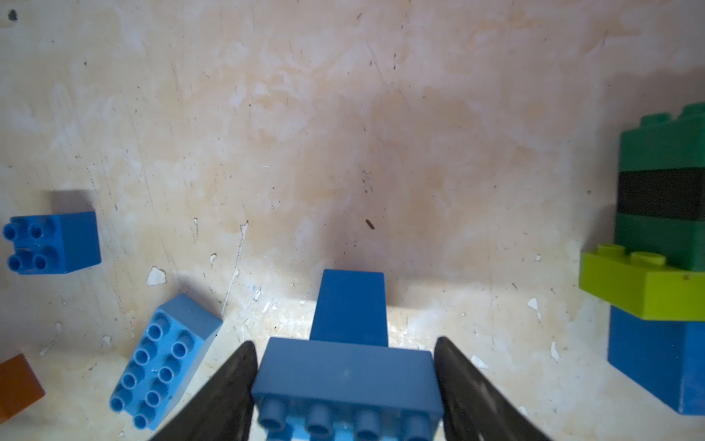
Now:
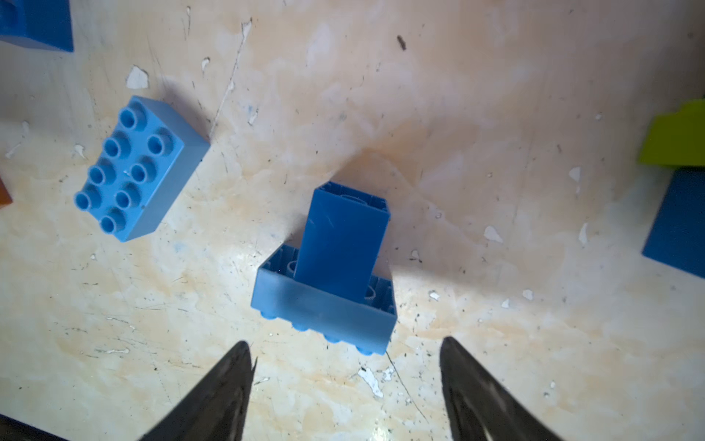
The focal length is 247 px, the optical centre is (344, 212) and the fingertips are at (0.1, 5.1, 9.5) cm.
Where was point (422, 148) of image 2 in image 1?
[403, 301]
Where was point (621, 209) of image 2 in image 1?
[579, 327]
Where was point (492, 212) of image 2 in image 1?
[473, 343]
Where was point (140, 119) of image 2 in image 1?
[165, 327]
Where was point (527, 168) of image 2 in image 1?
[493, 305]
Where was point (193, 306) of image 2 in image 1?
out of view
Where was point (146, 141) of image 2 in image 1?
[171, 346]
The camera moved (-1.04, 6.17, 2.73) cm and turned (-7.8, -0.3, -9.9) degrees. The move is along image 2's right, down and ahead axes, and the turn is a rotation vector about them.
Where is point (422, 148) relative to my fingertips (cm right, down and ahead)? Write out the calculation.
Same point in image 1: (403, 301)
Lens distortion: small, but non-square pixels can throw off triangulation
Estimated depth ≈ 12.0 cm
Right of the camera ≈ 3.8 cm
Down from the camera ≈ -2.9 cm
From the fingertips = (right, down, depth) − fingertips = (3.8, -2.9, 12.0) − (0.1, 5.1, 9.5) = (3.7, -8.0, 2.5) cm
Would the fingertips close on that exact spot? no
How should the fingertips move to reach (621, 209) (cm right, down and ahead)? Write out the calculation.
Same point in image 1: (579, 327)
Lens distortion: small, but non-square pixels can throw off triangulation
Estimated depth ≈ 11.5 cm
Right of the camera = (x − centre x) × depth ÷ focal length = (621 − 344) × 11.5 ÷ 247 = 12.9 cm
Down from the camera = (y − centre y) × depth ÷ focal length = (209 − 212) × 11.5 ÷ 247 = -0.1 cm
From the fingertips = (right, down, depth) − fingertips = (12.9, -0.1, 11.5) − (0.1, 5.1, 9.5) = (12.8, -5.2, 2.0) cm
Would the fingertips close on that exact spot? no
